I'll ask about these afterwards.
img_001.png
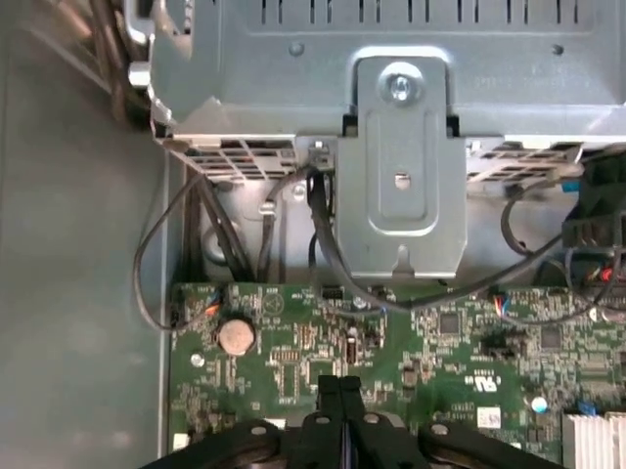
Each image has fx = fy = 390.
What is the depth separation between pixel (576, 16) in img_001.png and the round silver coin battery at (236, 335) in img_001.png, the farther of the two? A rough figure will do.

7 cm.

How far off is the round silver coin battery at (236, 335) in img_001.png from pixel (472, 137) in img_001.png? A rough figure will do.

16 cm.

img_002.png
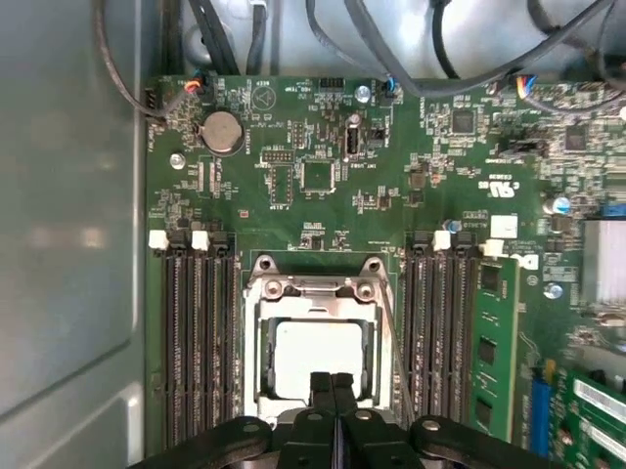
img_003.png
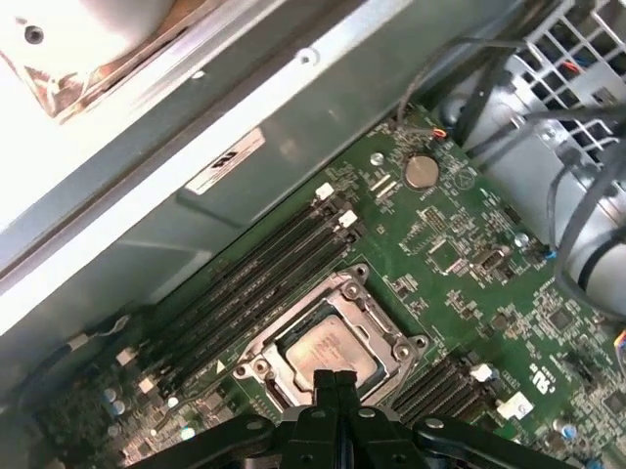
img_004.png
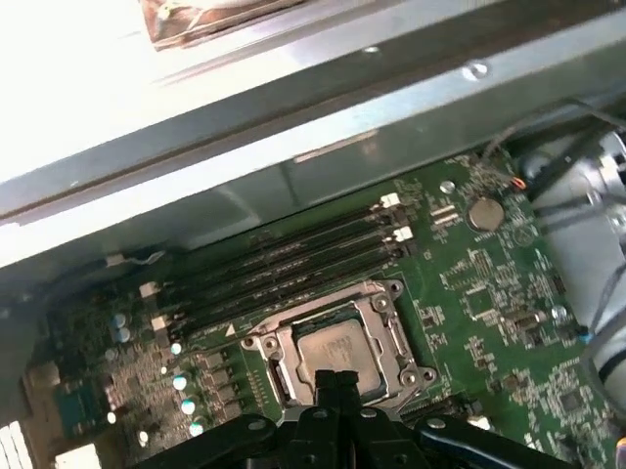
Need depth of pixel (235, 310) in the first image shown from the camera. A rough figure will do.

23 cm.

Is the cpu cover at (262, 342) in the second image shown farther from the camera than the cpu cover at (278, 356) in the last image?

Nope.

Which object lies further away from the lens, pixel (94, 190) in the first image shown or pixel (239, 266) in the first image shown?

Pixel (239, 266) in the first image shown.

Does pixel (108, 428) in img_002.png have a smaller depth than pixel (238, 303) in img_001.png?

Yep.

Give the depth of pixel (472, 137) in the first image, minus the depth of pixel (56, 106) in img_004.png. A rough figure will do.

-12 cm.

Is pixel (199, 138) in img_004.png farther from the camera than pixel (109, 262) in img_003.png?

Nope.

